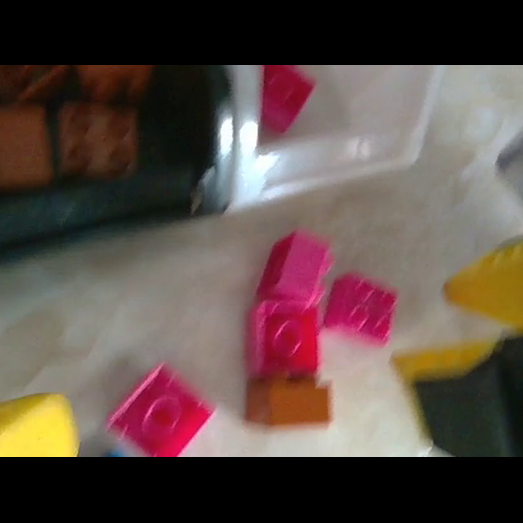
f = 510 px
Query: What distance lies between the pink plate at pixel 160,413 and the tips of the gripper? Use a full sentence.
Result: The gap between the jaw tips and the pink plate at pixel 160,413 is about 13.7 cm.
